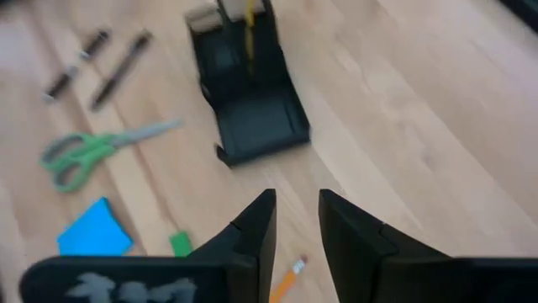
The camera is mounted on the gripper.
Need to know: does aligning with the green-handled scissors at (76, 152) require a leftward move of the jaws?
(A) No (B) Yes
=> (B) Yes
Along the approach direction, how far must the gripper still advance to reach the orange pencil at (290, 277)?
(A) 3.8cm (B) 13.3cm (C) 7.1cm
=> (B) 13.3cm
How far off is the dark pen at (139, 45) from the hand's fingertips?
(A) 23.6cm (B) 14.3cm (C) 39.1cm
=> (C) 39.1cm
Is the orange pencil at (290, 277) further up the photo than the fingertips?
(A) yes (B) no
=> (B) no
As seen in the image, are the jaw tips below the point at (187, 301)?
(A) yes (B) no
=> (B) no
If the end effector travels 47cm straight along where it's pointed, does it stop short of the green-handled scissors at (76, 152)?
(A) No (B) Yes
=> (A) No
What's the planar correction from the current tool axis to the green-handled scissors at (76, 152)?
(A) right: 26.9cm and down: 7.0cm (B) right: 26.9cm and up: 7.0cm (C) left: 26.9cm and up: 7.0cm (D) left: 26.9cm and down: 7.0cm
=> (D) left: 26.9cm and down: 7.0cm
